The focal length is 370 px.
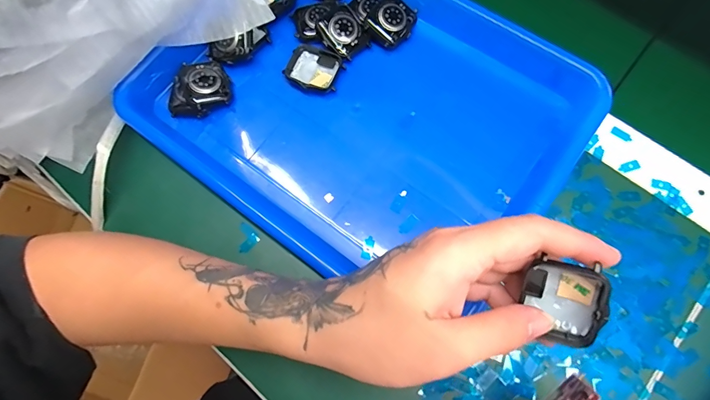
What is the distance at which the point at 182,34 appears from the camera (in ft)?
1.033

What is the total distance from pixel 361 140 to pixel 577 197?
176 mm

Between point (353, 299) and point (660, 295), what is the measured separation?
23.9cm

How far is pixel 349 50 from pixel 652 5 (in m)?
0.993

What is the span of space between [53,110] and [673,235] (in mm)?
472

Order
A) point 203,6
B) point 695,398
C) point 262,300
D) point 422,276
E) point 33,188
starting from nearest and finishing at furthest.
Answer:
point 422,276 < point 262,300 < point 695,398 < point 203,6 < point 33,188

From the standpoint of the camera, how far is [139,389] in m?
0.765

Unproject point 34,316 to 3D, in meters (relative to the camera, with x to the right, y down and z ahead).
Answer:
(-0.190, 0.069, 0.227)

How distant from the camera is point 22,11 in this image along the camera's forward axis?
0.765ft

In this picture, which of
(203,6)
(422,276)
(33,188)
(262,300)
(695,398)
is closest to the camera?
(422,276)

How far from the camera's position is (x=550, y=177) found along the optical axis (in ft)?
0.877

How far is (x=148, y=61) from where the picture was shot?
12.33 inches

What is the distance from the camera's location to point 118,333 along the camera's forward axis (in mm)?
238

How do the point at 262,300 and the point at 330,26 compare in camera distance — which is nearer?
the point at 262,300

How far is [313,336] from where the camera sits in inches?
7.11

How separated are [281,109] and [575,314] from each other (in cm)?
26.1

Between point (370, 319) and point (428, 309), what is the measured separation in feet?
0.086

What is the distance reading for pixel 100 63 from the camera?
28.8 cm

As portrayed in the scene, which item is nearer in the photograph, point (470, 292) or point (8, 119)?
point (470, 292)

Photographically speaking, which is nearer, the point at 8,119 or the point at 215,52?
the point at 8,119

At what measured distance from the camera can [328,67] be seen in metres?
0.327

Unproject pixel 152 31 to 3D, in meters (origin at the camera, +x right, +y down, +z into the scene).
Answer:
(-0.161, -0.134, 0.303)

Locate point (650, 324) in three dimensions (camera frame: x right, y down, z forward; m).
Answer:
(0.209, 0.088, 0.259)
